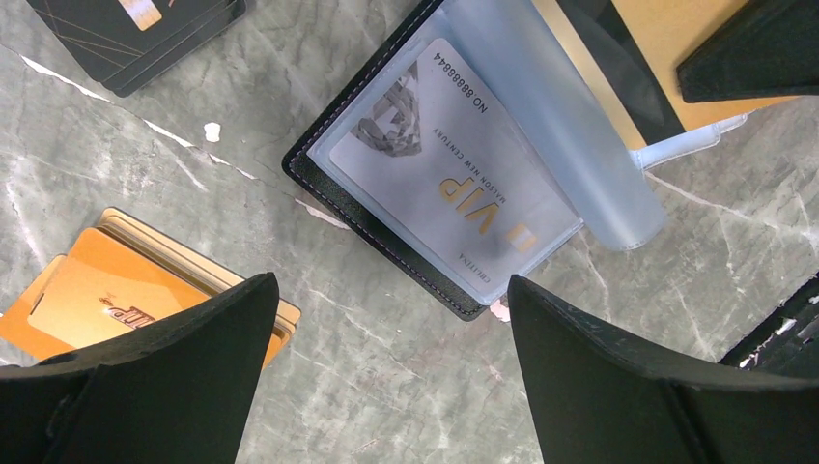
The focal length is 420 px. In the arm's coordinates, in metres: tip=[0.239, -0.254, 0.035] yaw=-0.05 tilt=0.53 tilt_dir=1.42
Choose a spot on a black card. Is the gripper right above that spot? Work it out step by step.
Black card: at (106, 29)
Where the gripper would land: (390, 259)
Error right in the picture: about -0.086 m
Error up in the picture: about 0.083 m
Picture right, in the arm's axes = (cos(yaw), sin(yaw)) = (cos(-0.05), sin(-0.05)) = (0.999, -0.050)
Picture up, in the arm's axes = (-sin(yaw), cos(yaw)) = (0.050, 0.999)
Move = error right * picture right + error up * picture up = -0.086 * (0.999, -0.050) + 0.083 * (0.050, 0.999) = (-0.082, 0.087) m
New position = tip + move = (0.239, -0.254) + (-0.082, 0.087) = (0.157, -0.167) m
Distance to move = sqrt((-0.082)^2 + 0.087^2) = 0.120 m
Lined up (within 0.02 m)? 0.120 >= 0.02, so no
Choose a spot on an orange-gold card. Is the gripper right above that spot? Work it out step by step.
Orange-gold card: at (112, 292)
Where the gripper would land: (390, 259)
Error right in the picture: about -0.111 m
Error up in the picture: about -0.012 m
Picture right, in the arm's axes = (cos(yaw), sin(yaw)) = (cos(-0.05), sin(-0.05)) = (0.999, -0.050)
Picture up, in the arm's axes = (-sin(yaw), cos(yaw)) = (0.050, 0.999)
Move = error right * picture right + error up * picture up = -0.111 * (0.999, -0.050) + (-0.012) * (0.050, 0.999) = (-0.111, -0.006) m
New position = tip + move = (0.239, -0.254) + (-0.111, -0.006) = (0.128, -0.260) m
Distance to move = sqrt((-0.111)^2 + (-0.006)^2) = 0.111 m
Lined up (within 0.02 m)? 0.111 >= 0.02, so no
